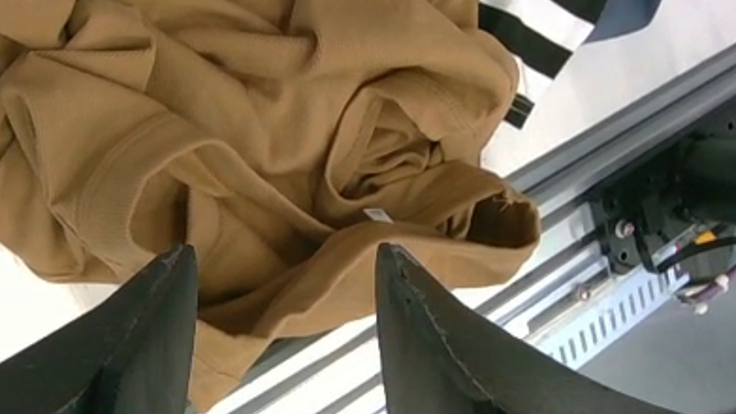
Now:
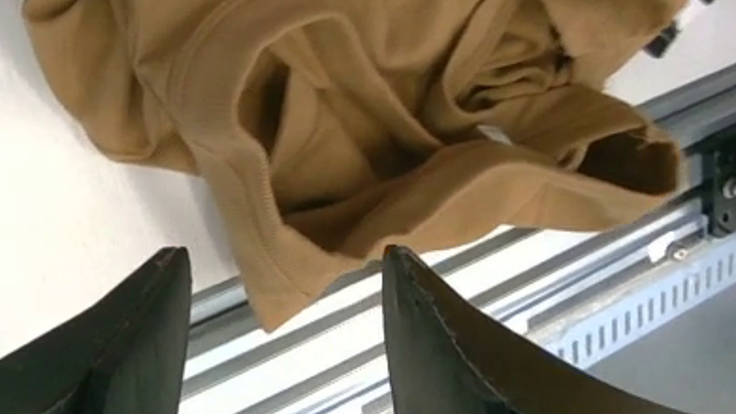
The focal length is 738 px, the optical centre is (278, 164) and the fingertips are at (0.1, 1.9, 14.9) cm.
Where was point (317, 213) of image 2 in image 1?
[234, 303]
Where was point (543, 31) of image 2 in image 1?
[407, 122]
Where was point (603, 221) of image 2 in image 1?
[494, 276]
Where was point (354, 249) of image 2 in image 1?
[261, 330]
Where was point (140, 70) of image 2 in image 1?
[53, 209]
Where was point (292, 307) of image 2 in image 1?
[218, 388]
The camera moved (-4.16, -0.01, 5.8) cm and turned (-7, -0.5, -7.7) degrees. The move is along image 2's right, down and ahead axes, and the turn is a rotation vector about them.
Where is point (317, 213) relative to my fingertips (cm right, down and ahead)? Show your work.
Same point in image 1: (234, 303)
Lens distortion: small
Corrected for the turn = (234, 303) rotated by (7, 0.5, 7.7) degrees = (229, 205)
Shift in x = 229 - 317 = -88 px
Pixels from centre = 229 - 278 = -49 px
Depth = (focal length · move right - pixels from centre · move ahead) / shift = (738 · (-4.16) - (-49) · 5.8) / (-88) = (-3070.08 - (-284.2)) / (-88) = -2785.88 / (-88) = 31.7 cm
Right of the camera = (x - centre x) · depth / focal length = (317 - 278) · 31.7 / 738 = 1.7 cm
Down from the camera = (y - centre y) · depth / focal length = (213 - 164) · 31.7 / 738 = 2.1 cm
Offset = (right, down, depth) - fingertips = (1.7, 2.1, 31.7) - (0.1, 1.9, 14.9) = (1.6, 0.2, 16.8) cm
Between the fingers? no
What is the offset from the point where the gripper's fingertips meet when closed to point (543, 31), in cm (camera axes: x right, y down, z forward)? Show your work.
Same point in image 1: (407, 122)
Lens distortion: small
Corrected for the turn = (407, 122) rotated by (7, 0.5, 7.7) degrees = (426, 49)
Shift in x = 426 - 543 = -117 px
Pixels from centre = 426 - 278 = 148 px
Depth = (focal length · move right - pixels from centre · move ahead) / shift = (738 · (-4.16) - 148 · 5.8) / (-117) = (-3070.08 - 858.4) / (-117) = -3928.48 / (-117) = 33.6 cm
Right of the camera = (x - centre x) · depth / focal length = (543 - 278) · 33.6 / 738 = 12.1 cm
Down from the camera = (y - centre y) · depth / focal length = (31 - 164) · 33.6 / 738 = -6.1 cm
Offset = (right, down, depth) - fingertips = (12.1, -6.1, 33.6) - (0.1, 1.9, 14.9) = (12.0, -8.0, 18.7) cm
Between the fingers? no
